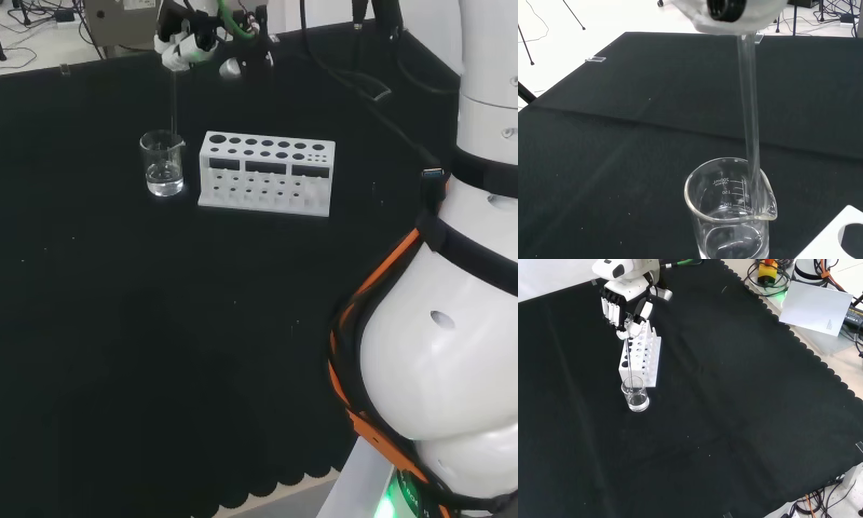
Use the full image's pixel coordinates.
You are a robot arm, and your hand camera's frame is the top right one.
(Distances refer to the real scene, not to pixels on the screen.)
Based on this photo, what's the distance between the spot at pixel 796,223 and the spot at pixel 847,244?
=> Roughly 50 mm
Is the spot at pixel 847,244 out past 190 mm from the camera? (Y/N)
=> Y
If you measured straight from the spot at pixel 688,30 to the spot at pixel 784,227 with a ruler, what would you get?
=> Roughly 2554 mm
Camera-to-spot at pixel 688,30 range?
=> Roughly 2719 mm
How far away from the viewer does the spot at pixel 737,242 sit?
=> Roughly 278 mm
